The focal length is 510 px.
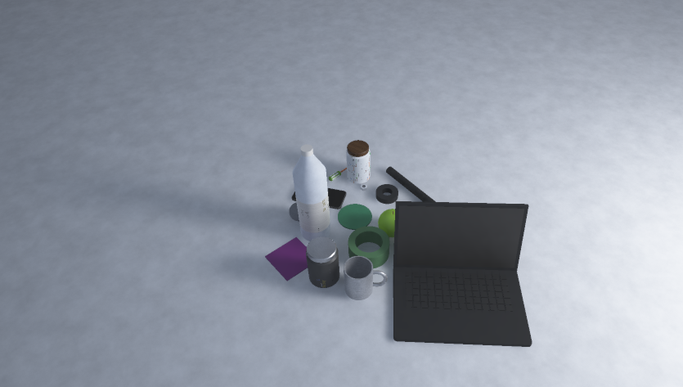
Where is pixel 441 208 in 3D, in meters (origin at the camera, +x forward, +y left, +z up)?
(1.279, -0.250, -0.037)

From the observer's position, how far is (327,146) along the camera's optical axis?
5.825ft

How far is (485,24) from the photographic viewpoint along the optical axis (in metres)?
2.367

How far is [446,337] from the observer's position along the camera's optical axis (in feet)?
4.008

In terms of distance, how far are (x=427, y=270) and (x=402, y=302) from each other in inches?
4.83

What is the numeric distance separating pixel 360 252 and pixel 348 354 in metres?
0.277

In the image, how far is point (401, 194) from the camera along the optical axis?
1.591 metres

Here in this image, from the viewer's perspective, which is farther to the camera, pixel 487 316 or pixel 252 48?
pixel 252 48

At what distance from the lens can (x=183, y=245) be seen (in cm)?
147.6

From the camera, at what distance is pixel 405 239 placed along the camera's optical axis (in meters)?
1.332

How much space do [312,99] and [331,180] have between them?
1.576 feet

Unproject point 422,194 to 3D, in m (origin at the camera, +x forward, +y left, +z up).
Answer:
(1.552, -0.246, -0.003)

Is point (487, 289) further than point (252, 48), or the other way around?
point (252, 48)

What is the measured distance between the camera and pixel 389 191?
5.227 feet

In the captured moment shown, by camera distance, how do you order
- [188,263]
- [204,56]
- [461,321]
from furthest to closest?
[204,56], [188,263], [461,321]

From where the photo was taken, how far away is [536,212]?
1515 mm

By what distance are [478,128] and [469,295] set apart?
2.393ft

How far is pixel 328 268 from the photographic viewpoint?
50.84 inches

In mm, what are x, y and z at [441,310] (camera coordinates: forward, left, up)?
(1275, -249, -292)

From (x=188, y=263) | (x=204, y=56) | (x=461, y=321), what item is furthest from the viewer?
(x=204, y=56)

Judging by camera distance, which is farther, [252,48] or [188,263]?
[252,48]

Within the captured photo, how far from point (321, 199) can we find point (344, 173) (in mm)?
327

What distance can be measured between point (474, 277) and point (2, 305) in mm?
1248
